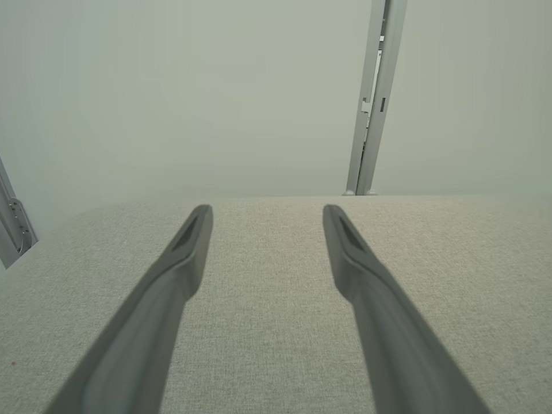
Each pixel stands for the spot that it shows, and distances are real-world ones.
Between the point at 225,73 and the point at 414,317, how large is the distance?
0.690 meters

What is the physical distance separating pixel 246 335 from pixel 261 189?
0.577 m

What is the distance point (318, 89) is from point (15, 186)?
87.7cm

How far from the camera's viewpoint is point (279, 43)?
0.628 m

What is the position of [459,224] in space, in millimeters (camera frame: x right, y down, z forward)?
(269, 26, 427)

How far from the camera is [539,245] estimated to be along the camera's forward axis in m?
0.387

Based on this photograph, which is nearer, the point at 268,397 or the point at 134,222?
the point at 268,397

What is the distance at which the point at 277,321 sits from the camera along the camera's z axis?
10.52 inches

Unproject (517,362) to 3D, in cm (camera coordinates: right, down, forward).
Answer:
(20.3, 13.1, 24.1)

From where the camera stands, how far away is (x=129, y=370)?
2.19 inches

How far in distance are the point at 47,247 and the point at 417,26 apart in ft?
2.758

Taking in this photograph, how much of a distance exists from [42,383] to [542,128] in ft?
3.675

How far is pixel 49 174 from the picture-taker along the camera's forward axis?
0.720m

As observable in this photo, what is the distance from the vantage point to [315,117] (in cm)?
72.0

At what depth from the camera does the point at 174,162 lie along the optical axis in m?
0.741

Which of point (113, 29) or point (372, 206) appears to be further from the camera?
point (113, 29)

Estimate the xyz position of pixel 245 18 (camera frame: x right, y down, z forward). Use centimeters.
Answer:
(-6.7, -41.7, 59.7)

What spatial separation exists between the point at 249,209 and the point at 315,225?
4.36 inches

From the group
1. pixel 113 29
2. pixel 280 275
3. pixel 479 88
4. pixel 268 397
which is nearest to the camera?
pixel 268 397

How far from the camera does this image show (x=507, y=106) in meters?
0.732

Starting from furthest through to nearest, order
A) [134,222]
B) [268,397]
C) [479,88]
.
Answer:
[479,88], [134,222], [268,397]

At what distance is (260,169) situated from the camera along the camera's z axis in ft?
2.542
